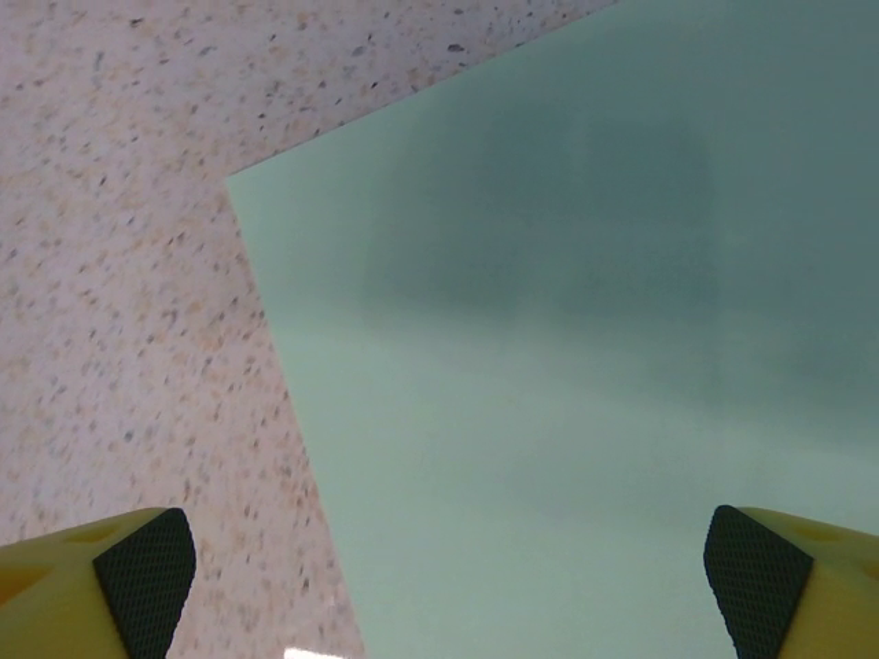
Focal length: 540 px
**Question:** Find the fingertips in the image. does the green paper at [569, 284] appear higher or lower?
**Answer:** Higher

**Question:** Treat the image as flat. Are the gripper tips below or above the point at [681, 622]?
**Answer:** Above

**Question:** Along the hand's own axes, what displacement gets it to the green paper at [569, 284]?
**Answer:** Right by 3.2 centimetres, up by 2.2 centimetres, forward by 6.4 centimetres

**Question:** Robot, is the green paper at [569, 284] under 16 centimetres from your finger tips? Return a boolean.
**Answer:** True

